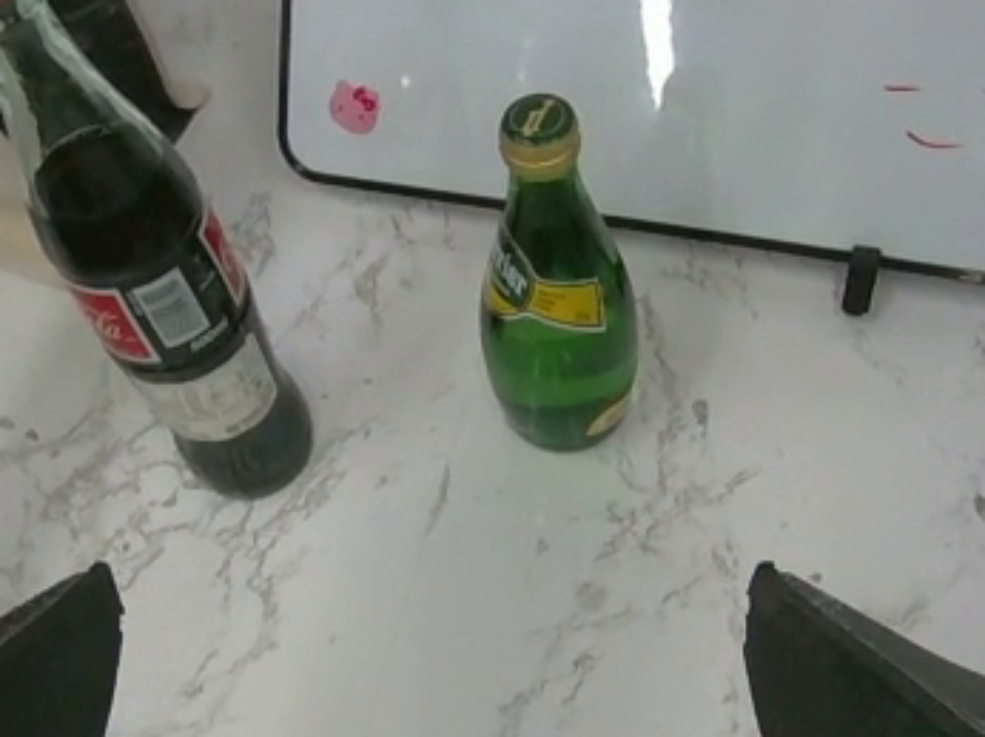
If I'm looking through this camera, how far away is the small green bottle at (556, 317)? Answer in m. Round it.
0.44 metres.
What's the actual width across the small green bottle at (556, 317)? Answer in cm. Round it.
6 centimetres.
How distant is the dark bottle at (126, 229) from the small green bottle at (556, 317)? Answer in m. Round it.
0.16 metres.
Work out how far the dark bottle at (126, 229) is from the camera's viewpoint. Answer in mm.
379 millimetres.
